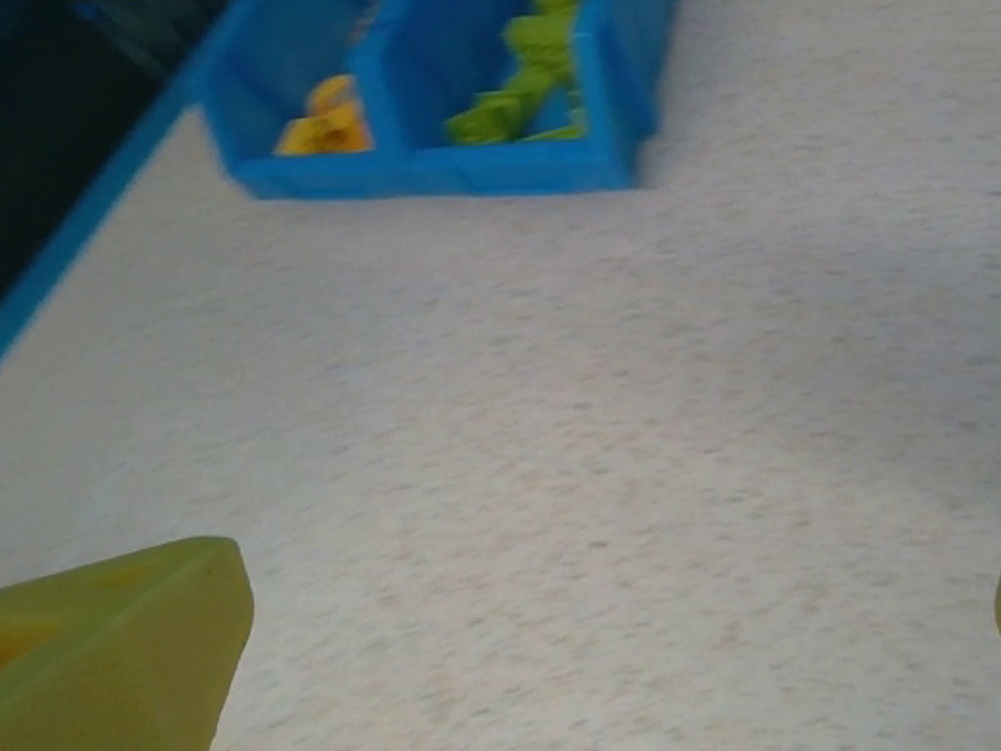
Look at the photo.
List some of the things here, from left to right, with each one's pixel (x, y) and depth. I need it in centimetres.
- green plastic toy: [495, 117]; 51.4 cm
- green plastic toy: [530, 86]; 53.6 cm
- green plastic toy: [540, 41]; 53.5 cm

